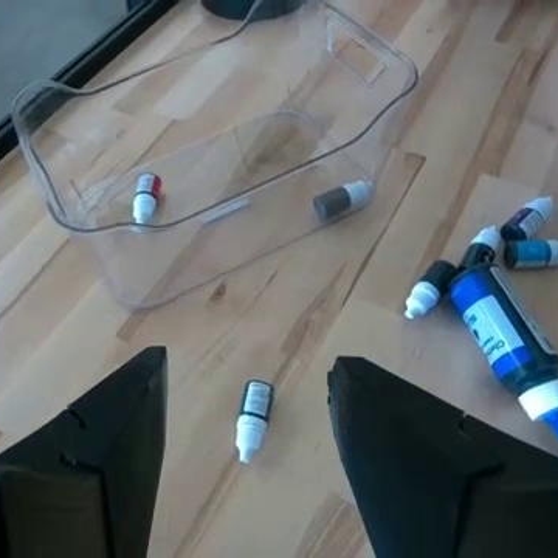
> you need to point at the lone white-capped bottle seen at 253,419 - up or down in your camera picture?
Down.
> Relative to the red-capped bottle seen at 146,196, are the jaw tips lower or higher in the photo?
Lower.
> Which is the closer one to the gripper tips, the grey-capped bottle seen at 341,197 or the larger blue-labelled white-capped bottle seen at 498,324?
The larger blue-labelled white-capped bottle.
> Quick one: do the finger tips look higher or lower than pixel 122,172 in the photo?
Lower.
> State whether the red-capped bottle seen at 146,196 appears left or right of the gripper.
Left.
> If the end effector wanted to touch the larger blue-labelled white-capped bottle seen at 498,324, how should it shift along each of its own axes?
Right by 16.3 cm, down by 6.9 cm, forward by 17.6 cm.
